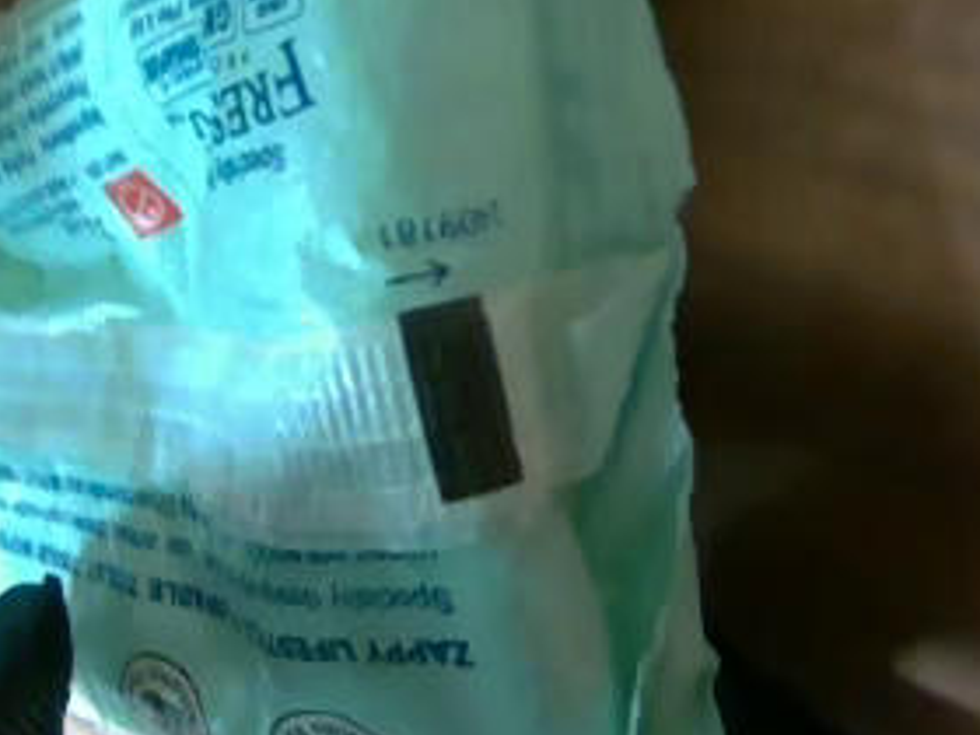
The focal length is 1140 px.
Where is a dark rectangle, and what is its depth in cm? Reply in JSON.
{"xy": [446, 330], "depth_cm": 7.6}
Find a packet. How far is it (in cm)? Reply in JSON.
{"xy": [281, 176], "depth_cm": 8.3}
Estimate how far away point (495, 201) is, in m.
0.075
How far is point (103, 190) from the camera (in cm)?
10.3
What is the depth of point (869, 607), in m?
0.086
